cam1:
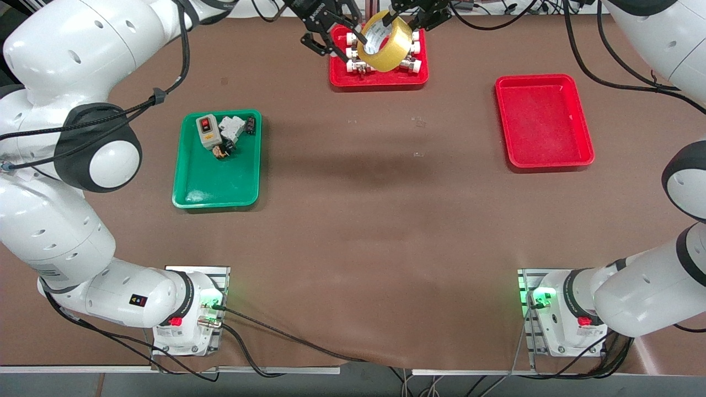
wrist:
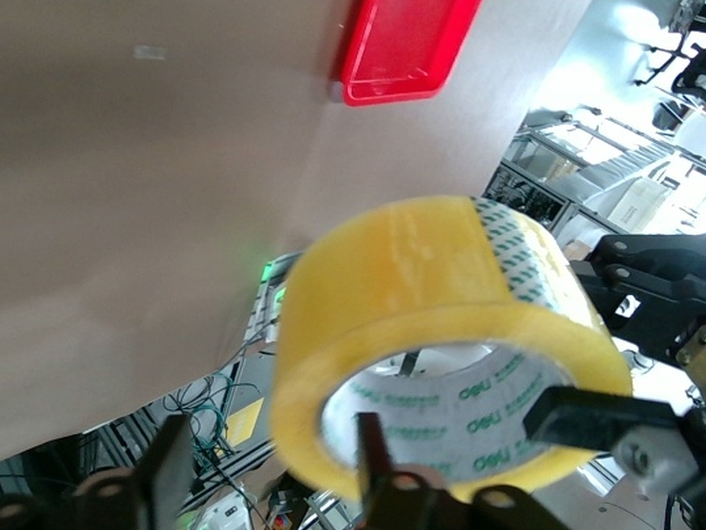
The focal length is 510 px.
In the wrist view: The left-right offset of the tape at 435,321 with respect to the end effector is 0.057 m right.
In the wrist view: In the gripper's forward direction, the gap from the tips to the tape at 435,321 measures 0.027 m.
